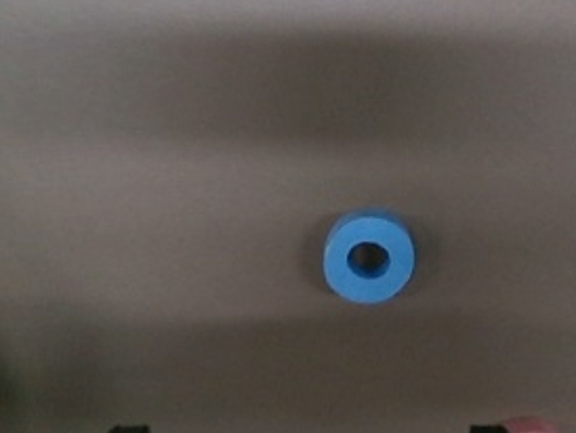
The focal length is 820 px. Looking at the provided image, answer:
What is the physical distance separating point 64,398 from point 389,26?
0.139m

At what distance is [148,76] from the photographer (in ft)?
0.695

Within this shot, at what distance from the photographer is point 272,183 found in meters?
0.221

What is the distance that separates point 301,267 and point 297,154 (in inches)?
1.28

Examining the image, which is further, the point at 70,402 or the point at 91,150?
the point at 70,402

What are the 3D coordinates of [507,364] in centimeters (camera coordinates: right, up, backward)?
(6.5, -4.3, -23.8)

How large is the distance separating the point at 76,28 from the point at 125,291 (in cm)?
7.2

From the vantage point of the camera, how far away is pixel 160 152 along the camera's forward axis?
21.8 cm

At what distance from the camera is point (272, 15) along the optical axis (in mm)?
206

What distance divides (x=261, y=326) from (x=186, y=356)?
0.076ft

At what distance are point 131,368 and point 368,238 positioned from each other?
7.8cm

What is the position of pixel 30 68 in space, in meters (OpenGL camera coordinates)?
(-0.065, 0.038, -0.211)

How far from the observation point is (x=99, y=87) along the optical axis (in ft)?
0.698

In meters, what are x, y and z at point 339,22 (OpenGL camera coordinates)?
(0.013, 0.050, -0.207)

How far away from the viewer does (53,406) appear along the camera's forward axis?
9.55 inches

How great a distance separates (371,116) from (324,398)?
0.278 feet

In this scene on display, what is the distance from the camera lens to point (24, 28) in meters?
0.208

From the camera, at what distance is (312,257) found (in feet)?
0.747

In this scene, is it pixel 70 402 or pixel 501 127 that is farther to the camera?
pixel 70 402

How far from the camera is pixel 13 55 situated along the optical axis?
0.210 meters
